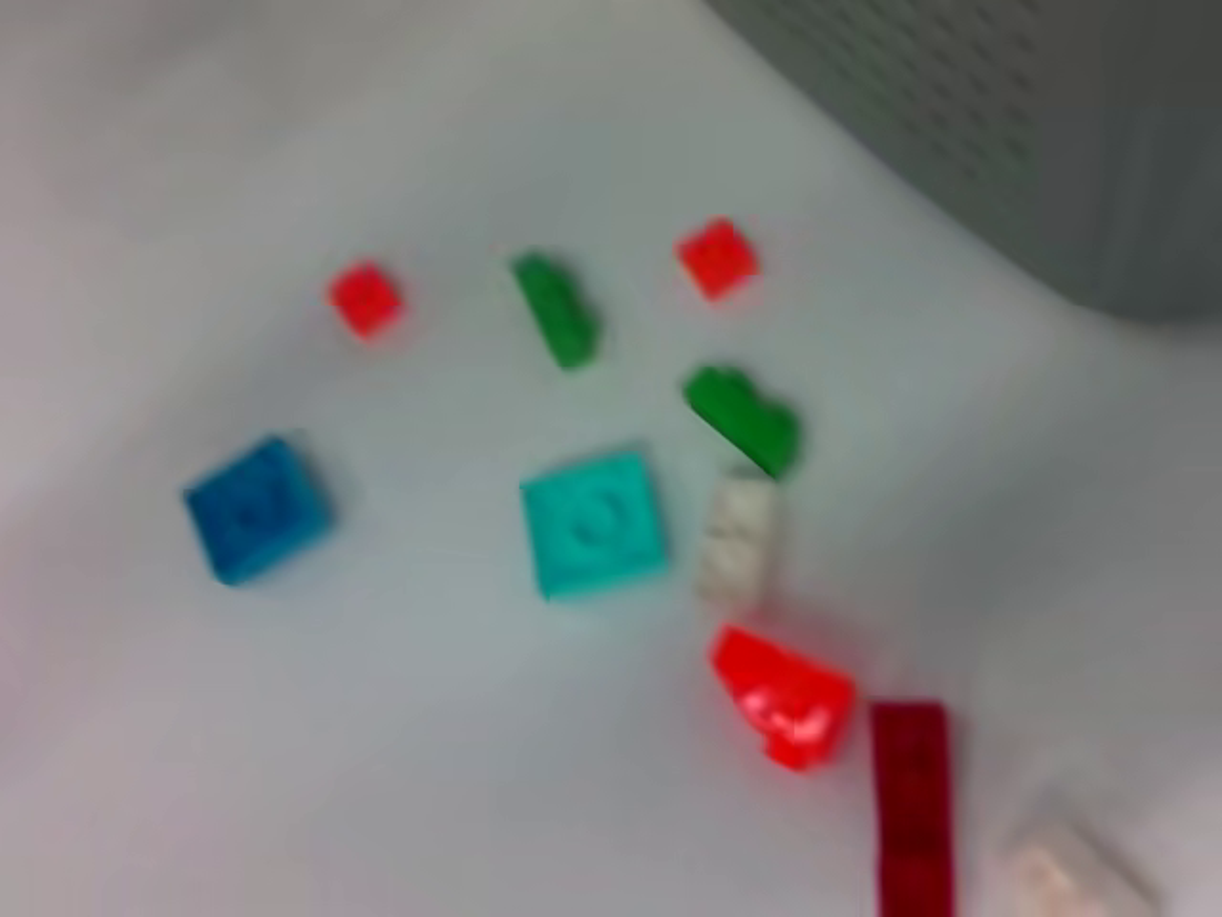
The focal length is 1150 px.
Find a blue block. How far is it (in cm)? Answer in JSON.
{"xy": [258, 505], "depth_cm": 31.7}
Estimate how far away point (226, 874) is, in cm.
29.3
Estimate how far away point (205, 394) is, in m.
0.349
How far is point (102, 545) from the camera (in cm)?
34.0
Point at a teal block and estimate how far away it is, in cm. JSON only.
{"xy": [594, 522], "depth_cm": 28.9}
